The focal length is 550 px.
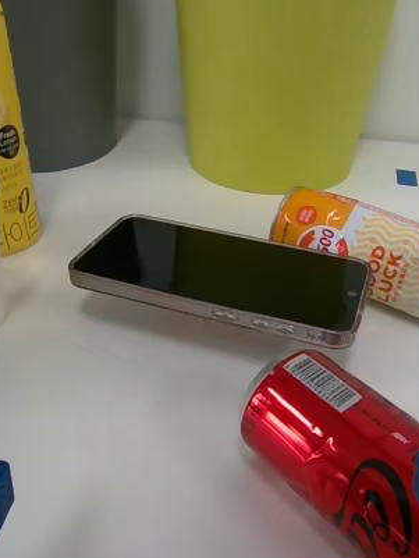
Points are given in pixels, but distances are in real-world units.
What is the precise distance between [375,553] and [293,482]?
40 millimetres

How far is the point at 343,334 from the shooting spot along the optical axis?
0.26 metres

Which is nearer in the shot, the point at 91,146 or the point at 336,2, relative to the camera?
the point at 336,2

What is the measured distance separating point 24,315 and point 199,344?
11.0cm

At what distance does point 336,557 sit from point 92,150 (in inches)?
17.09

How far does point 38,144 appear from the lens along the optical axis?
0.50 meters

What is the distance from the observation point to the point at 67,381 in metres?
0.29

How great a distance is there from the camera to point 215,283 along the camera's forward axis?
298mm

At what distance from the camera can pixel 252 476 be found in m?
0.24

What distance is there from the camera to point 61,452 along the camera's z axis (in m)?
0.25

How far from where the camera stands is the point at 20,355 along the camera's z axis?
0.992 ft

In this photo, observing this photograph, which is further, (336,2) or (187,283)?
(336,2)

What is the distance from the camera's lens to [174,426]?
26.2cm

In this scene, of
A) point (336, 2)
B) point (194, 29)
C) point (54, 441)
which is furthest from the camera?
point (194, 29)

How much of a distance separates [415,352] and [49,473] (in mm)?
208

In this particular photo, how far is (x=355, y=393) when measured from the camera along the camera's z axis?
211 millimetres

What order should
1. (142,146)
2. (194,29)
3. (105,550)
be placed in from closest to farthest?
(105,550) < (194,29) < (142,146)

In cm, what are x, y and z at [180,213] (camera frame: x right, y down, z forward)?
(-2.4, -5.3, 45.2)

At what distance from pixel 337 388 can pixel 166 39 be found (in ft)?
1.64

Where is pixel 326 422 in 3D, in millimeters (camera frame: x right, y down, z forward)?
(44, 54, 202)

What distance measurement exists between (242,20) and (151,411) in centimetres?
29.3

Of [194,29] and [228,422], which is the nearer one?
[228,422]

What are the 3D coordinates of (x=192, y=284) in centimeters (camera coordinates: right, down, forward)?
(-0.9, 0.3, 29.6)
